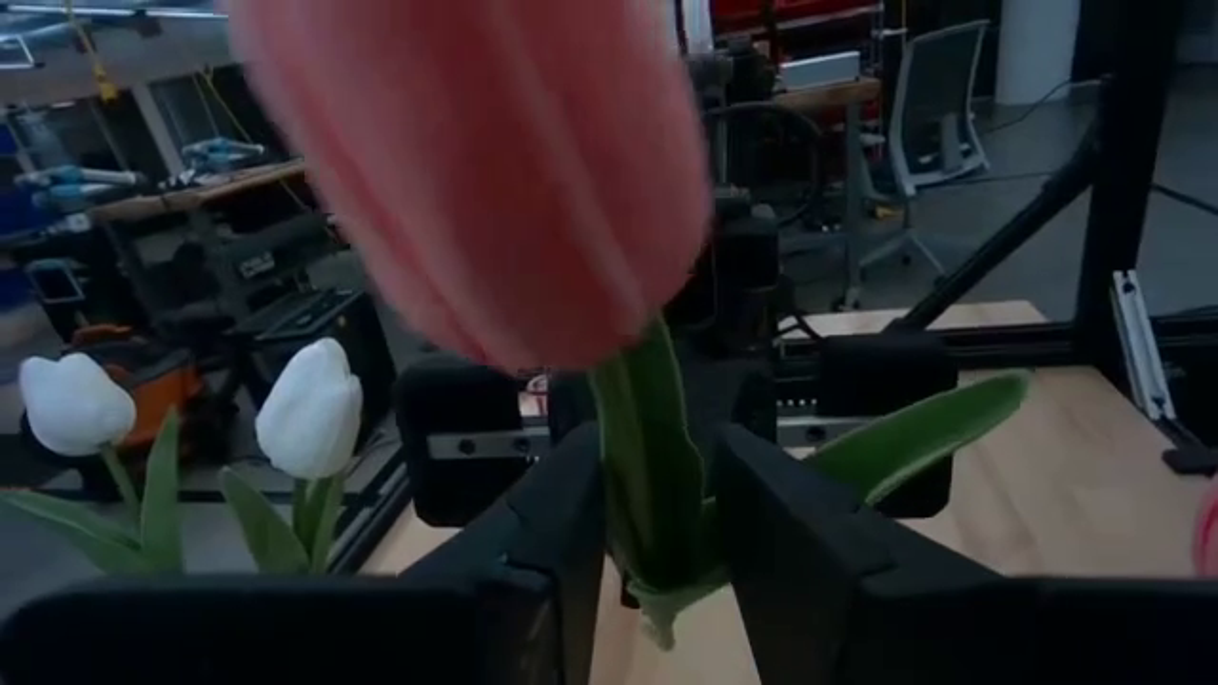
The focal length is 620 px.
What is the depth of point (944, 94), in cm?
278.4
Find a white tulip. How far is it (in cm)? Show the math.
Pixel: (307, 427)
Opposite edges: (285, 470), (346, 360)
Span in pixels = sqrt((346 - 285)^2 + (470 - 360)^2) = 126 px
True span ≈ 4.3 cm
Depth = focal length * true span / span in pixels = 620 * 4.3 / 126 = 21.2 cm
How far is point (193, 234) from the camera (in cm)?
322.5
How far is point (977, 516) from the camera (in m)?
0.504
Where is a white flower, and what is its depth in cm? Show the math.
Pixel: (78, 406)
Opposite edges: (73, 354), (83, 454)
Span in pixels = sqrt((83 - 73)^2 + (454 - 354)^2) = 100 px
True span ≈ 4.6 cm
Depth = focal length * true span / span in pixels = 620 * 4.6 / 100 = 28.5 cm
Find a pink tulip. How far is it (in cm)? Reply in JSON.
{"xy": [488, 120], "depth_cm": 6.2}
